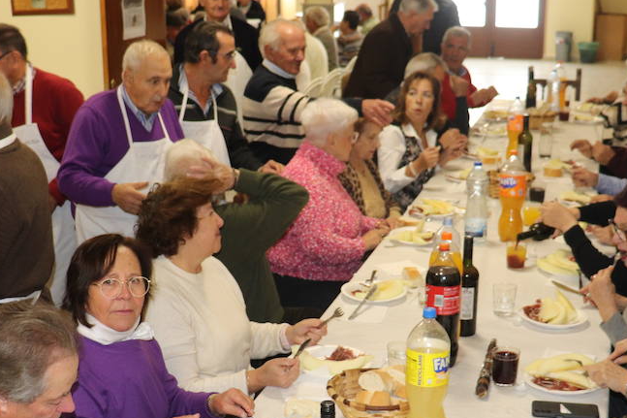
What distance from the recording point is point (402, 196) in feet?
18.1

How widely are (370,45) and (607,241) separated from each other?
2.98 meters

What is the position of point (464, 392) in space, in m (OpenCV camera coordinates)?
(0.43, 0.53, 2.95)

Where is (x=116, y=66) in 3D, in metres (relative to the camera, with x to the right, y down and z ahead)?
(-1.33, -0.96, 7.00)

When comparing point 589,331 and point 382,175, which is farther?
point 382,175

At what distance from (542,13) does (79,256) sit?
15.7 metres

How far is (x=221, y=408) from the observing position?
282 cm

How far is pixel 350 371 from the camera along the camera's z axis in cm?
289

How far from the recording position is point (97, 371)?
105 inches

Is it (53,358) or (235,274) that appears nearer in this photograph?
(53,358)

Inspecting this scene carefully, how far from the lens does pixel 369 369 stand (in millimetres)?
2934

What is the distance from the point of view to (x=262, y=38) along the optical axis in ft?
19.4

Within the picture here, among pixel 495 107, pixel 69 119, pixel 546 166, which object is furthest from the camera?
pixel 495 107

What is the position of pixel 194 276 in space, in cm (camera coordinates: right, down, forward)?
(-36, 21, 314)

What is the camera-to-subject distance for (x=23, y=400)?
2.03m

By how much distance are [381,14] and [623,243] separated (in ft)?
44.7

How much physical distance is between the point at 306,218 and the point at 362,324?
38.3 inches

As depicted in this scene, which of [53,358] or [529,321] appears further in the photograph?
[529,321]

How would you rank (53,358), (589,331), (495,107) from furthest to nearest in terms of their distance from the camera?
1. (495,107)
2. (589,331)
3. (53,358)

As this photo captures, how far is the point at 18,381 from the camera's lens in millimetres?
2017

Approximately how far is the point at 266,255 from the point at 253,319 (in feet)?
0.98

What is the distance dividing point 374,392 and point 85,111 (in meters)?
2.20

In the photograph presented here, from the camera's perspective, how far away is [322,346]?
3.21 m
